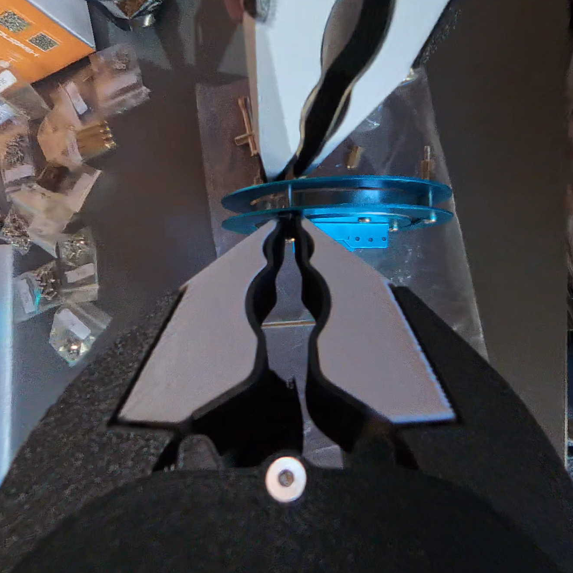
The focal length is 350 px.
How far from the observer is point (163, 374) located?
0.07 m

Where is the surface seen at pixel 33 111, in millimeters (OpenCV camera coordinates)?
(-235, -165, 314)

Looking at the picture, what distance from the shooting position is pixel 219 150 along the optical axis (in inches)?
10.69

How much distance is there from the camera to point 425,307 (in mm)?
89

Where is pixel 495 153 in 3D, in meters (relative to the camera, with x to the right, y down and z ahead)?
(0.136, -0.088, 0.219)

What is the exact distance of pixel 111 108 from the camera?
11.52 inches

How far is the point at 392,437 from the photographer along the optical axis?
64 mm

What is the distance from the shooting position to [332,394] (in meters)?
0.07

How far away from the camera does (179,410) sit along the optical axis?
0.07m

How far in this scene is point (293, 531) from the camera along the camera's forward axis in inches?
1.97

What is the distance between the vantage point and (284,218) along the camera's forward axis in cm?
13.6

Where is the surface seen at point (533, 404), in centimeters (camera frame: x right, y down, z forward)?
(15.4, 7.1, 22.4)
